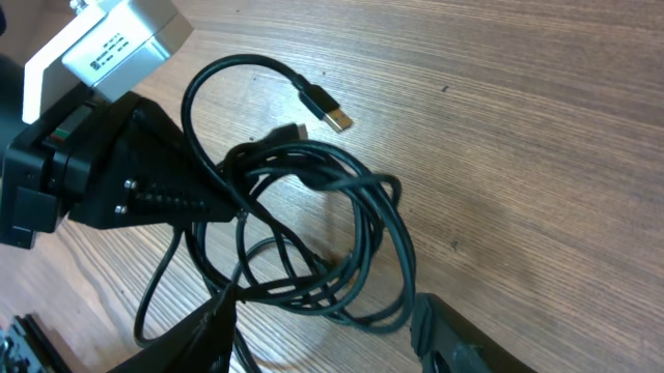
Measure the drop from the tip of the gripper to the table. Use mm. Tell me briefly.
The tips are 201 mm up.
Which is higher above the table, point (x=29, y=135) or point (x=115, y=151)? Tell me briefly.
It's point (x=29, y=135).
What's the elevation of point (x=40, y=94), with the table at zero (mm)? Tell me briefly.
Its height is 224 mm.
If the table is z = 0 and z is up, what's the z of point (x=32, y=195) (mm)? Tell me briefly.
Its height is 219 mm.
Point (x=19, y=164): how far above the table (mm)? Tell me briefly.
Its height is 228 mm.
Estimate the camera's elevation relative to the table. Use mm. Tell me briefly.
The camera is at 292 mm.
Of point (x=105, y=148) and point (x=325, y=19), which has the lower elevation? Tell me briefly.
Point (x=325, y=19) is lower.
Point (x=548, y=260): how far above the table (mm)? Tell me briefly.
It's 0 mm up.
